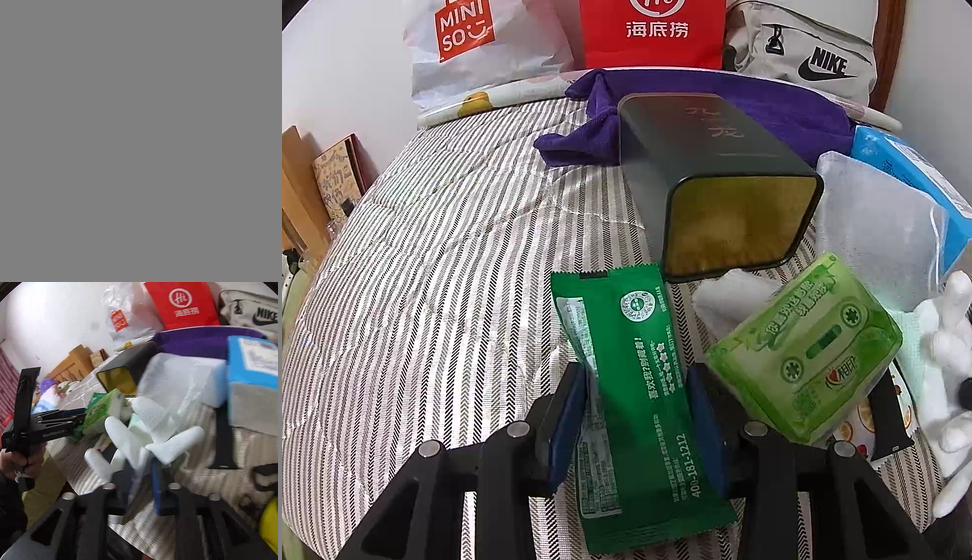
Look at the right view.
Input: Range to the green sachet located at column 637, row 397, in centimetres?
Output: 10.9 cm
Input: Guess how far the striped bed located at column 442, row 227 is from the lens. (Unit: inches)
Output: 7.7 in
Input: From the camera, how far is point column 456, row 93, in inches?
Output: 13.1 in
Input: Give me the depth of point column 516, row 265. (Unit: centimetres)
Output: 16.6 cm
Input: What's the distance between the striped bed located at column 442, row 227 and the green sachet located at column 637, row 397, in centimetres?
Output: 18.6 cm
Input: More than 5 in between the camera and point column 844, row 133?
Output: yep
